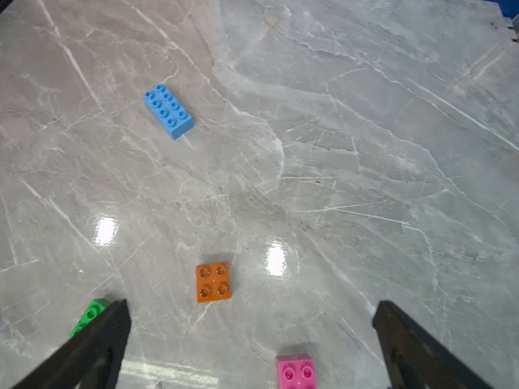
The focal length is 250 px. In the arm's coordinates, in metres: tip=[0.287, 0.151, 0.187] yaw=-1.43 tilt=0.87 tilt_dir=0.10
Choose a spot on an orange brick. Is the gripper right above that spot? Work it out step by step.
Orange brick: at (213, 274)
Where the gripper would land: (245, 297)
Gap right in the image ≈ -0.033 m
Gap up in the image ≈ 0.019 m
Image right, in the arm's axes = (cos(yaw), sin(yaw)) = (cos(-1.43), sin(-1.43)) = (0.140, -0.990)
Image up, in the arm's axes = (-sin(yaw), cos(yaw)) = (0.990, 0.140)
Move = gap right × image right + gap up × image up = -0.033 × (0.140, -0.990) + 0.019 × (0.990, 0.140) = (0.014, 0.035) m
Target = tip + move = (0.287, 0.151) + (0.014, 0.035) = (0.301, 0.186) m
Distance to move = √(0.014² + 0.035²) = 0.038 m
Lined up (within 0.02 m)? 0.038 ≥ 0.02, so no
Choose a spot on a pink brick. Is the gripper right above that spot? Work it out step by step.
Pink brick: at (296, 367)
Where the gripper would land: (245, 297)
Gap right in the image ≈ 0.045 m
Gap up in the image ≈ -0.052 m
Image right, in the arm's axes = (cos(yaw), sin(yaw)) = (cos(-1.43), sin(-1.43)) = (0.140, -0.990)
Image up, in the arm's axes = (-sin(yaw), cos(yaw)) = (0.990, 0.140)
Move = gap right × image right + gap up × image up = 0.045 × (0.140, -0.990) + (-0.052) × (0.990, 0.140) = (-0.045, -0.052) m
Target = tip + move = (0.287, 0.151) + (-0.045, -0.052) = (0.242, 0.099) m
Distance to move = √((-0.045)² + (-0.052)²) = 0.069 m
Lined up (within 0.02 m)? 0.069 ≥ 0.02, so no
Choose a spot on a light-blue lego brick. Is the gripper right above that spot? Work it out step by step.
Light-blue lego brick: at (175, 119)
Where the gripper would land: (245, 297)
Gap right in the image ≈ -0.088 m
Gap up in the image ≈ 0.183 m
Image right, in the arm's axes = (cos(yaw), sin(yaw)) = (cos(-1.43), sin(-1.43)) = (0.140, -0.990)
Image up, in the arm's axes = (-sin(yaw), cos(yaw)) = (0.990, 0.140)
Move = gap right × image right + gap up × image up = -0.088 × (0.140, -0.990) + 0.183 × (0.990, 0.140) = (0.169, 0.113) m
Target = tip + move = (0.287, 0.151) + (0.169, 0.113) = (0.456, 0.264) m
Distance to move = √(0.169² + 0.113²) = 0.203 m
Lined up (within 0.02 m)? 0.203 ≥ 0.02, so no
